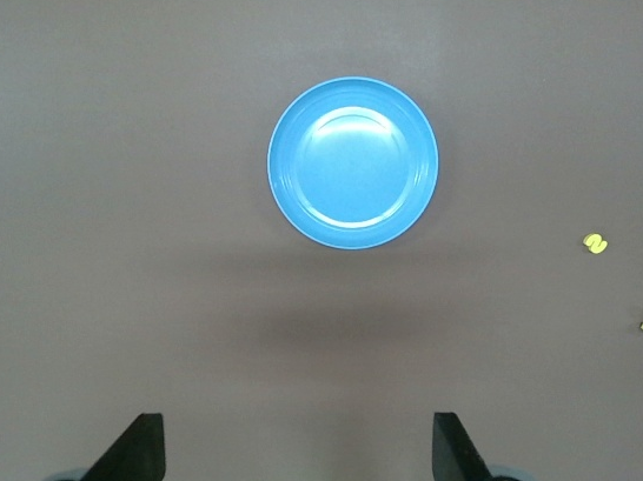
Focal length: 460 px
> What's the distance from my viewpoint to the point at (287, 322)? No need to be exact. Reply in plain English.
Roughly 60 centimetres.
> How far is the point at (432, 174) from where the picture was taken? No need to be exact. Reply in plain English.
It's about 53 centimetres away.
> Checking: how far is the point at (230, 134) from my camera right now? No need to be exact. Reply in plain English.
Close to 55 centimetres.
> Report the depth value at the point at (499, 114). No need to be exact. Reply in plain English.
Approximately 53 centimetres.
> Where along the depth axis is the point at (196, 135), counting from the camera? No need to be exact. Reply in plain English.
56 centimetres from the camera.
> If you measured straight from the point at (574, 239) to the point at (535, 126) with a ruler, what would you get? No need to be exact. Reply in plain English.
approx 15 centimetres
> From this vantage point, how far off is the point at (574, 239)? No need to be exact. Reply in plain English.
Around 55 centimetres.
